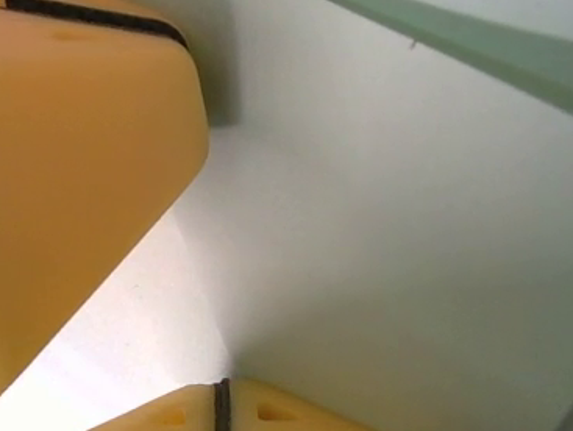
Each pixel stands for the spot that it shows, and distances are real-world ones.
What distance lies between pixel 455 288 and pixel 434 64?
0.025m

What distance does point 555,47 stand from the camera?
0.060m

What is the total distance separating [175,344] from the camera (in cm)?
10.1

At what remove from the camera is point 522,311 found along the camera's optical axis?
0.068 m

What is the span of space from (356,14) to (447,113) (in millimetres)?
15

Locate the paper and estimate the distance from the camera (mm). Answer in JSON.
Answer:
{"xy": [414, 202], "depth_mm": 72}

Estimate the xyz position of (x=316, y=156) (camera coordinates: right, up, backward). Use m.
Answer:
(0.003, 0.007, -0.077)

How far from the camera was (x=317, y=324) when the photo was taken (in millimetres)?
84

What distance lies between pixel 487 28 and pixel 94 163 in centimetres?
4.1

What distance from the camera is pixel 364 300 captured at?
0.258 feet

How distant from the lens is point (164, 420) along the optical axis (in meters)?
0.078

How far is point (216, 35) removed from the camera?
0.263 ft

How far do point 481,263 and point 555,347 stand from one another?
0.011m

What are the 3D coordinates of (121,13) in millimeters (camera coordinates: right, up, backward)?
(-20, 25, -73)

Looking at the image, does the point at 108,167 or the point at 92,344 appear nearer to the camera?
the point at 108,167

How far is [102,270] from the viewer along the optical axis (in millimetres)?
63

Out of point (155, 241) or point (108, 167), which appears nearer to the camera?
point (108, 167)

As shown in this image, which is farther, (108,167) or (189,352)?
(189,352)
